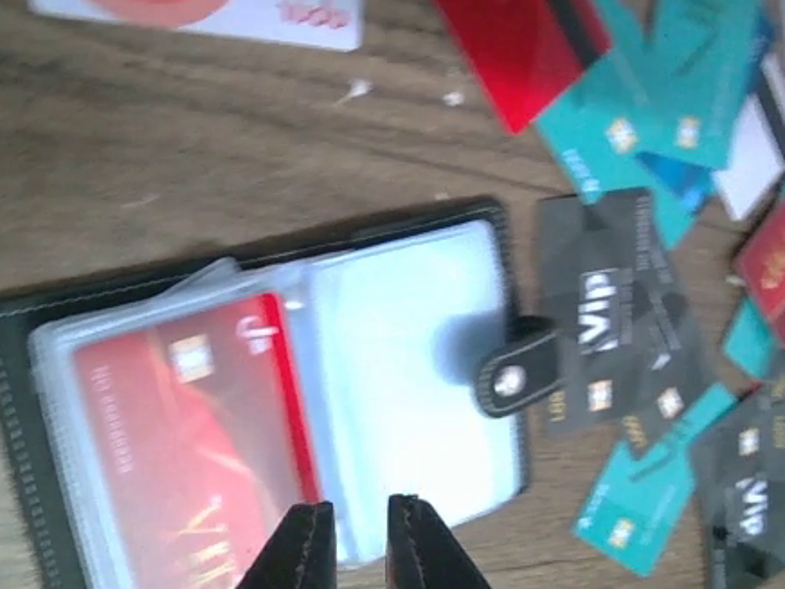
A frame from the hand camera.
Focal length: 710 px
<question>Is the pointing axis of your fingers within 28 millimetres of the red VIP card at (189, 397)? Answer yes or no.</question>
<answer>no</answer>
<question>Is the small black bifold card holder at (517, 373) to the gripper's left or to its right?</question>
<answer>right</answer>
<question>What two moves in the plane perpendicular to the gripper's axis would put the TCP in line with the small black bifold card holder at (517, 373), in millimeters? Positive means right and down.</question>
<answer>(47, 42)</answer>
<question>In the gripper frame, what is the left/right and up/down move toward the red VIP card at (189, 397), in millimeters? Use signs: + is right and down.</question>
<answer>(-43, 28)</answer>
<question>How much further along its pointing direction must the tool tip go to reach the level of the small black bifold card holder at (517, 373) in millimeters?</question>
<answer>110</answer>
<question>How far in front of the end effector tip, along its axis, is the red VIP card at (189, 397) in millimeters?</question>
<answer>77</answer>
